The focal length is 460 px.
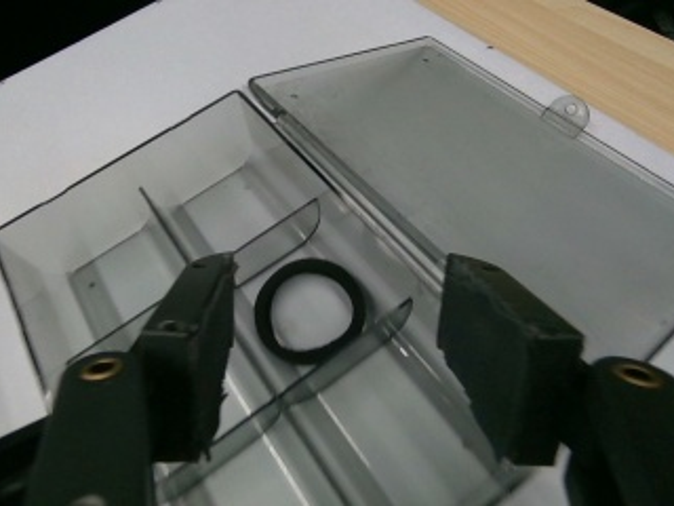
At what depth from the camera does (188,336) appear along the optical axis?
0.07 meters

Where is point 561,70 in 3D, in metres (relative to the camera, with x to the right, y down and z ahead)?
(0.132, -0.108, 0.284)

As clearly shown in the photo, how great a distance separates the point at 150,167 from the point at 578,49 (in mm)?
260

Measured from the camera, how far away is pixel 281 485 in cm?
16.4

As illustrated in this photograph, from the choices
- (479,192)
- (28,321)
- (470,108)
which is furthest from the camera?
(470,108)

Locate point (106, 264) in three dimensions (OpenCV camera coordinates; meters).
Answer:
(-0.114, 0.006, 0.217)

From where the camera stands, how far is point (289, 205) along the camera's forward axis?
0.731 feet

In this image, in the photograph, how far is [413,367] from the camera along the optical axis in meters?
0.18

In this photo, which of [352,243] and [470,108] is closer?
[352,243]

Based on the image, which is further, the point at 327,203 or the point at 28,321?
the point at 327,203

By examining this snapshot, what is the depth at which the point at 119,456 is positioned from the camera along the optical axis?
1.95 inches

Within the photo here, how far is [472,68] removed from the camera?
258 millimetres

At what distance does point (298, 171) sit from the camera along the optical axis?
0.649ft

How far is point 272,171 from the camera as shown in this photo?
22.8 cm

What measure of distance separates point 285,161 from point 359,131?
0.05m

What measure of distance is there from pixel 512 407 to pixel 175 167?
182mm

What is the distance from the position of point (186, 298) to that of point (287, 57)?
0.24 m
